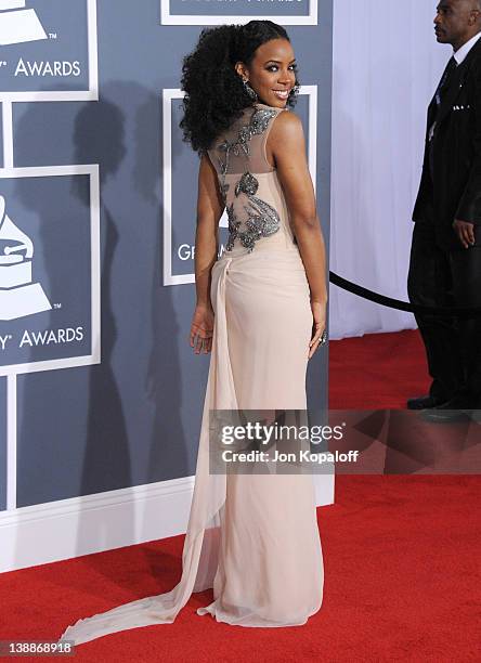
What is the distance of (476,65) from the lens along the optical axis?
5.46 metres

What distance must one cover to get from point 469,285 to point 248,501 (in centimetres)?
256

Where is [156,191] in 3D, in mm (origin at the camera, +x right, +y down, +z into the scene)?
(-285, -476, 3967)

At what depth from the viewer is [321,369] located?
445cm

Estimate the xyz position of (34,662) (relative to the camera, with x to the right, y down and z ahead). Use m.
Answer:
(-0.55, 0.88, 3.11)

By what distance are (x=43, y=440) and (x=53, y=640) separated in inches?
31.0

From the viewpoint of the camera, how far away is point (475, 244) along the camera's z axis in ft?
18.1

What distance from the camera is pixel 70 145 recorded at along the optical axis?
375cm

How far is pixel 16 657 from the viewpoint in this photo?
313 cm

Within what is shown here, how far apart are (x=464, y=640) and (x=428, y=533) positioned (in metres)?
0.94

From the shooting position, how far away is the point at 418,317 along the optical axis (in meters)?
5.75

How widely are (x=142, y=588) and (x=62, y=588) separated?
252 mm

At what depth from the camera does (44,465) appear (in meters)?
3.88

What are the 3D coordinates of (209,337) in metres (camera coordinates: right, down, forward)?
(-0.09, 0.02, 3.47)

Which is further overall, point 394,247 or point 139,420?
point 394,247

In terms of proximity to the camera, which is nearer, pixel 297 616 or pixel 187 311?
pixel 297 616

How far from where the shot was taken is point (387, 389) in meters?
6.51

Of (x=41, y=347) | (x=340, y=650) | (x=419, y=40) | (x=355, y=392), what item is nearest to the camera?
(x=340, y=650)

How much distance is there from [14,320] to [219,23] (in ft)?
4.06

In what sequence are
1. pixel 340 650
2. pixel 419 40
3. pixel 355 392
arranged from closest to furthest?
pixel 340 650 → pixel 355 392 → pixel 419 40

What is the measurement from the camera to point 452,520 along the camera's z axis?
437cm

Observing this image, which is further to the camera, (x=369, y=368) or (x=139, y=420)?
(x=369, y=368)

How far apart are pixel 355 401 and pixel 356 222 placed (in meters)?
2.02
